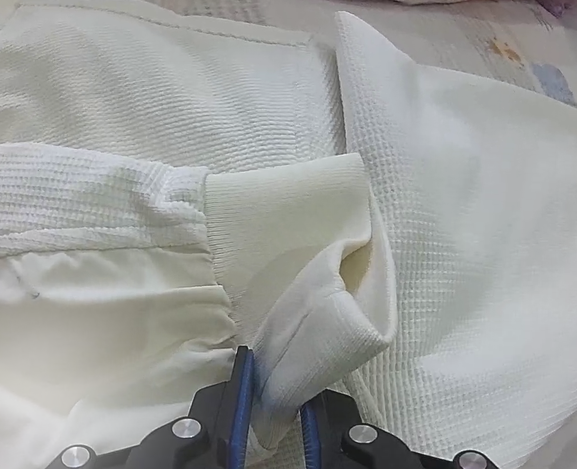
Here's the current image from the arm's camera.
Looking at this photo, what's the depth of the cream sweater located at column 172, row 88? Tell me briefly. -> Looks like 12.1 cm.
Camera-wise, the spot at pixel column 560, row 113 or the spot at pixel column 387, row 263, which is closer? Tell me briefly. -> I'd say the spot at pixel column 387, row 263.
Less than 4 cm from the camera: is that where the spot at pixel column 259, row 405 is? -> No.
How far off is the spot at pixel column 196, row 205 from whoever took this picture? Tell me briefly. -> Roughly 10.2 cm.
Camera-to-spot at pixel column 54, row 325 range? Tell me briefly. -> The depth is 8.6 cm.
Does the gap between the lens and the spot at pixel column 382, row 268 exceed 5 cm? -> Yes.
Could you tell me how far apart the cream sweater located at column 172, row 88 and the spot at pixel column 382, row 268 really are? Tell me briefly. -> I get 9.7 cm.
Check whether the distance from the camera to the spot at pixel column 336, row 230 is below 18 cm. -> Yes.
